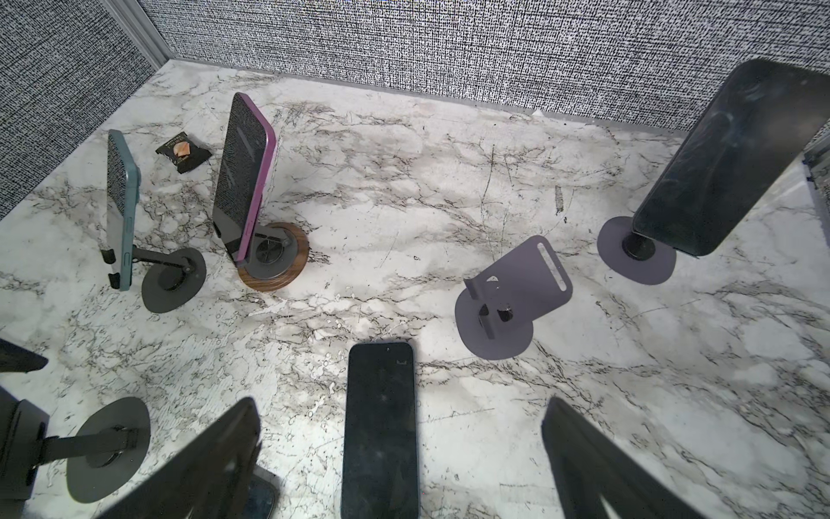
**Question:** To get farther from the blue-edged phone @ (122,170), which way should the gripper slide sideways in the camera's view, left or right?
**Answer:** right

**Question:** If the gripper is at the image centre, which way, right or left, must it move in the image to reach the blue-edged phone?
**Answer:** left

